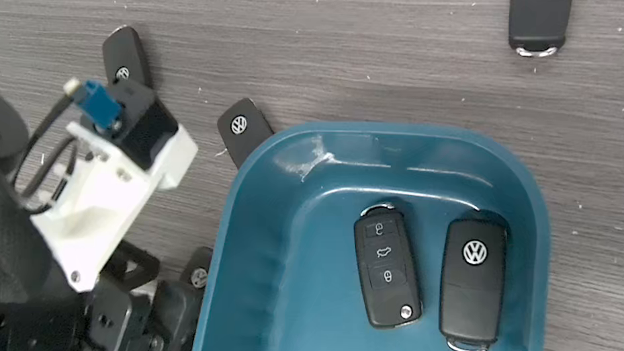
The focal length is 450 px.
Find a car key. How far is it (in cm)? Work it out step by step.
Position in the image: (388, 276)
Endpoints: (359, 271), (413, 261)
Size in the image = sqrt((413 - 359)**2 + (271 - 261)**2) = 55 px
Physical size ~ 3.2 cm
Depth = focal length * physical size / size in the image = 450 * 3.2 / 55 = 26.2 cm
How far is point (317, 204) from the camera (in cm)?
30.2
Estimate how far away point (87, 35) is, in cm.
42.7
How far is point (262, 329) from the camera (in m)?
0.29
